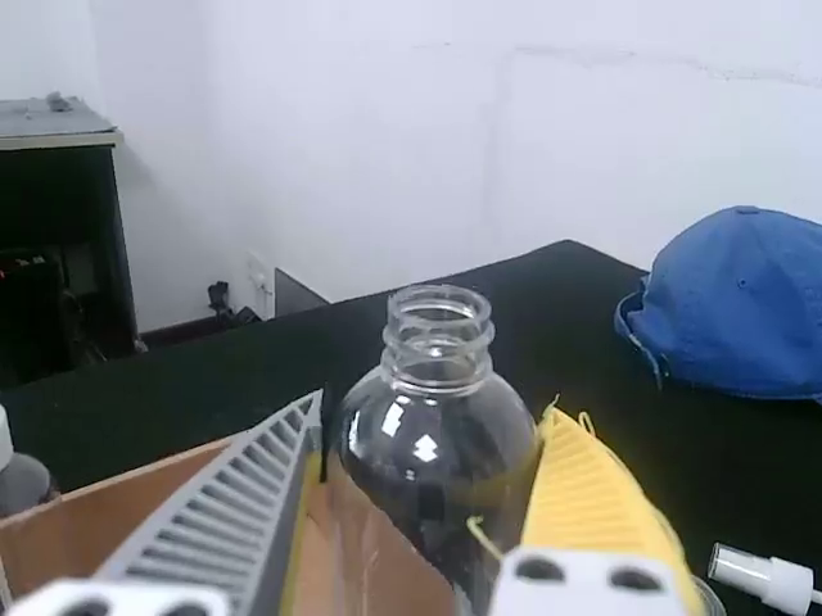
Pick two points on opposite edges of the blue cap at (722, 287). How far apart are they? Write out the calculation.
Physical span ≈ 13.6 cm
Opposite edges: (715, 390), (728, 208)
Span in pixels = √((728 − 715)² + (390 − 208)²) = 182 px
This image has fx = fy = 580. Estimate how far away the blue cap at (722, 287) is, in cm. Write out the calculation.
Distance = focal length × physical span ÷ span in pixels = 580 × 13.6 ÷ 182 = 43.3 cm
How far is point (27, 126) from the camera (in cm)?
130.6
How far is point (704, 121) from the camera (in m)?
0.578
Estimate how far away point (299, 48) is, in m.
1.079
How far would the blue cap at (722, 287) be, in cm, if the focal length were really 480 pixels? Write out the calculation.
Distance = focal length × physical span ÷ span in pixels = 480 × 13.6 ÷ 182 = 35.9 cm
